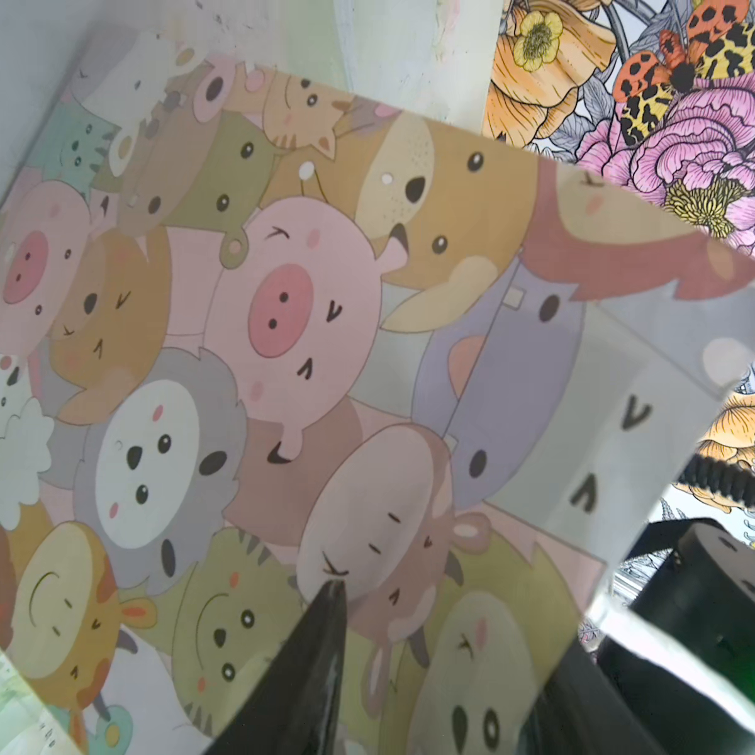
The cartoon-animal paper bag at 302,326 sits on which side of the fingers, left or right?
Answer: left
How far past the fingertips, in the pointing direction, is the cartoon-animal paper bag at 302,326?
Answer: 3.9 cm
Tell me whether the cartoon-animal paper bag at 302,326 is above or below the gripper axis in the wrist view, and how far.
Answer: up by 4.7 cm
